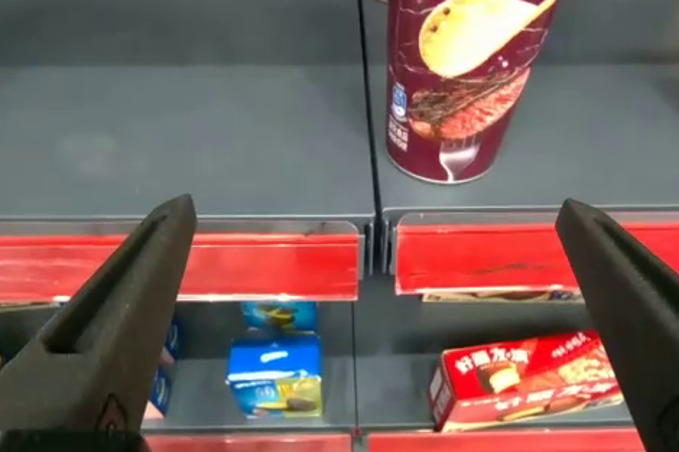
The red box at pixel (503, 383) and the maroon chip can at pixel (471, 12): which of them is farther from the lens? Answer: red box
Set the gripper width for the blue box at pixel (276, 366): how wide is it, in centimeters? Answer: 9.0
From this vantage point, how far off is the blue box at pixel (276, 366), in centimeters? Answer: 45.6
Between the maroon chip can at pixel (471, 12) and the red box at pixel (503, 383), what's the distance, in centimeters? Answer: 39.0
